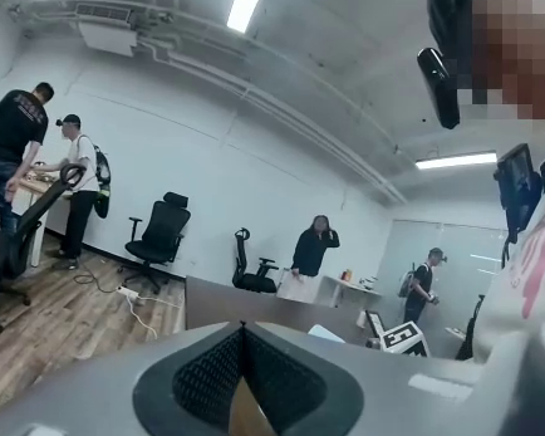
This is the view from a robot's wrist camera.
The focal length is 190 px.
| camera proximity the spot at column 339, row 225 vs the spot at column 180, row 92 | spot at column 180, row 92 |
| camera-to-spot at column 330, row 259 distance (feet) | 12 |
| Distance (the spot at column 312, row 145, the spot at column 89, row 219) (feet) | 12 |
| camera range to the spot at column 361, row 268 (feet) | 13 |
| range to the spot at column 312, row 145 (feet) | 11 |
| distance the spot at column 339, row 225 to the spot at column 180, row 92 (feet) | 12 |
